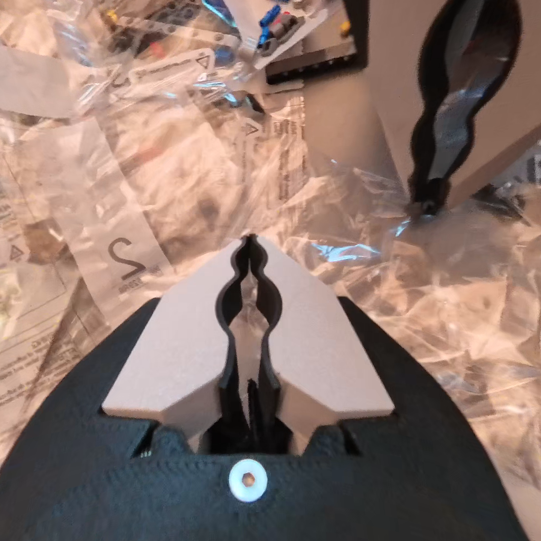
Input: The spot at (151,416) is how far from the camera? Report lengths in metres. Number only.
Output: 0.061
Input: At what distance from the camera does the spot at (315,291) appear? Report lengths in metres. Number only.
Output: 0.098
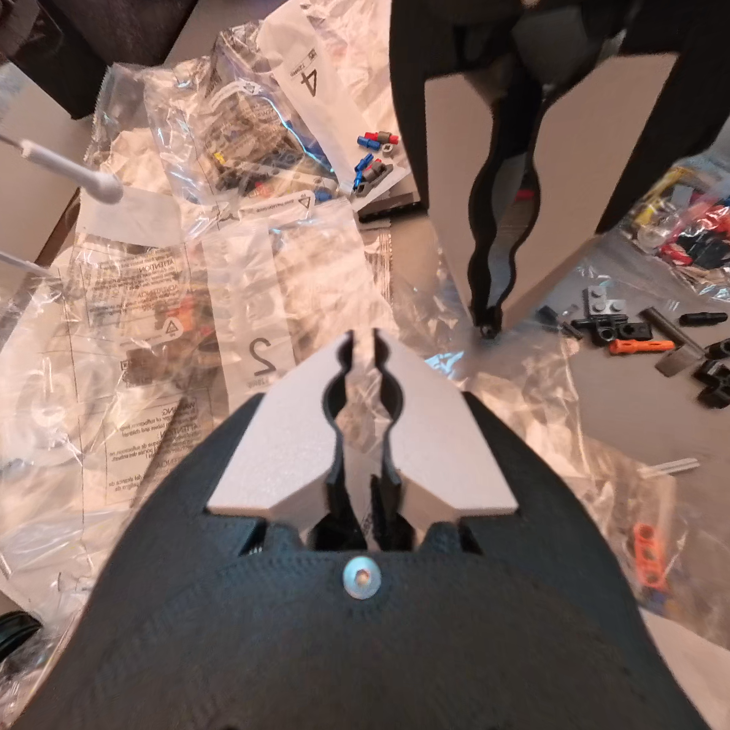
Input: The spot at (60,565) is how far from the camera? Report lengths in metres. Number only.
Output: 0.182
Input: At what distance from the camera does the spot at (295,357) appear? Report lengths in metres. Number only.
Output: 0.177
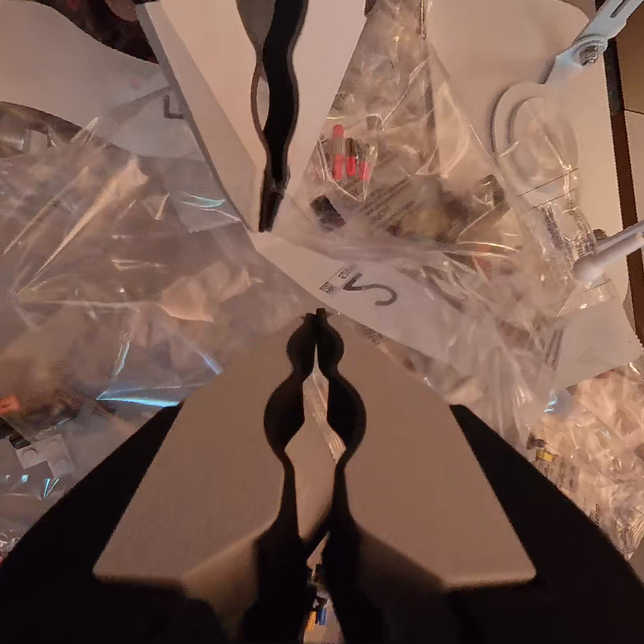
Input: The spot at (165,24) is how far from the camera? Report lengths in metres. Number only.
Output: 0.113
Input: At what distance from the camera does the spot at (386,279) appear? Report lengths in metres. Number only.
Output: 0.187
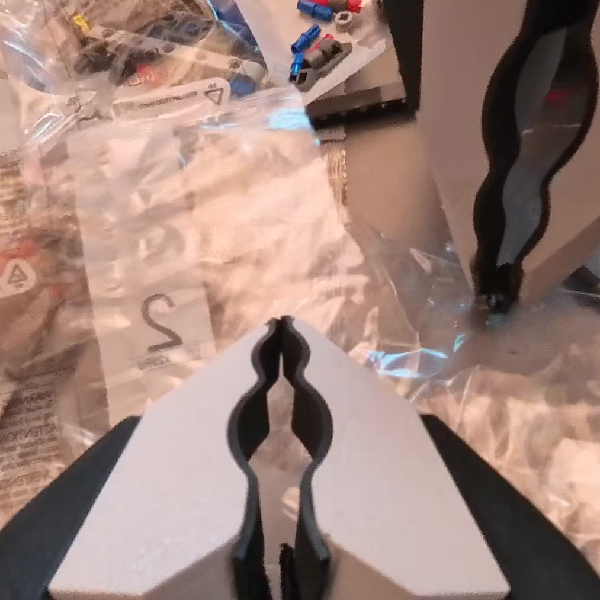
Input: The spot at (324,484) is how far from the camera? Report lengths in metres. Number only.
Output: 0.076
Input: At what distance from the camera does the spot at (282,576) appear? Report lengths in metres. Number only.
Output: 0.140
